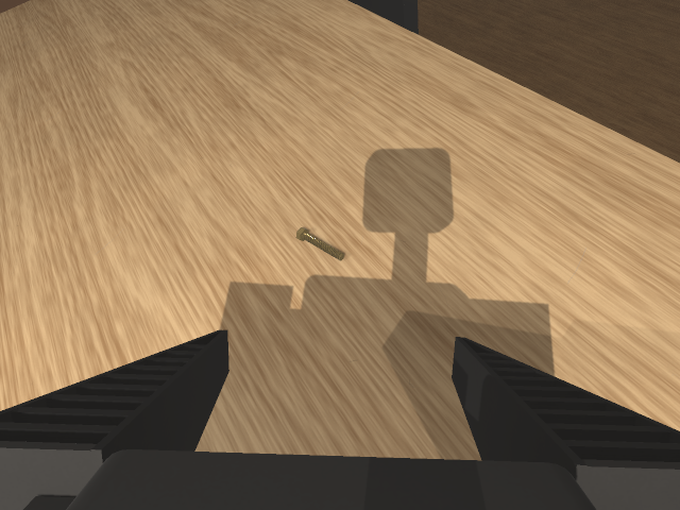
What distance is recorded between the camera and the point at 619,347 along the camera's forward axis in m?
0.198

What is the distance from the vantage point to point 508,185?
266 millimetres

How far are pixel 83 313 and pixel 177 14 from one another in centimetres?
41.0

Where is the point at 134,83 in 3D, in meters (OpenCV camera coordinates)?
(-0.213, -0.177, 0.430)

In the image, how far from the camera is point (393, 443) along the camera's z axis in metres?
0.192

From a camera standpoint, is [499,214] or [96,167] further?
[96,167]

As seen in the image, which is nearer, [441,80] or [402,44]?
[441,80]

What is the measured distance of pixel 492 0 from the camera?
1764mm

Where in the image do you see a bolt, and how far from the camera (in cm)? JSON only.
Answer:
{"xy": [319, 243], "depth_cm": 26.0}

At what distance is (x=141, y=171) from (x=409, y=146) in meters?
0.218

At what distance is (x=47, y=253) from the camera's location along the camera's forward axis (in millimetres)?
308

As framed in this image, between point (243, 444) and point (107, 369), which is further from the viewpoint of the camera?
point (107, 369)

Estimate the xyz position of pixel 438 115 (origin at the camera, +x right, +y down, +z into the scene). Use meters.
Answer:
(0.075, -0.106, 0.316)

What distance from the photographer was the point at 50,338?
0.863 feet

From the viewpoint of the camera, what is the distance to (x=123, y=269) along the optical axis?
28.5cm

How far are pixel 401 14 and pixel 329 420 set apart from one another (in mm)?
1417

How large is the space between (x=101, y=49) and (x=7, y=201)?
0.240 metres

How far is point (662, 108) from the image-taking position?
1245 mm
